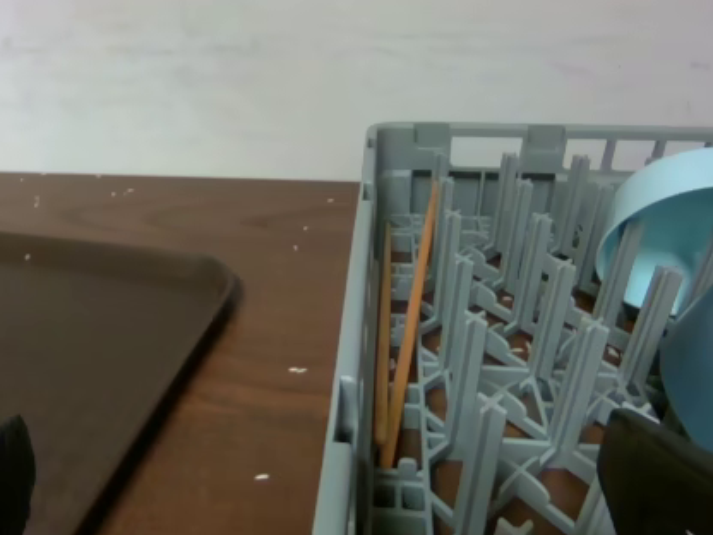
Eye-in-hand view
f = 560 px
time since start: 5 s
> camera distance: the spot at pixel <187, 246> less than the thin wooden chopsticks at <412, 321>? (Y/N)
N
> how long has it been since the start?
it's been 5 seconds since the start.
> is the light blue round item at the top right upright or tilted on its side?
tilted on its side
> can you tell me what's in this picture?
a grey plastic rack with upright prongs holds two thin wooden sticks and some blue rounded dishes, next to a dark tray on a brown wooden surface.
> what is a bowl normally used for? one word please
eating
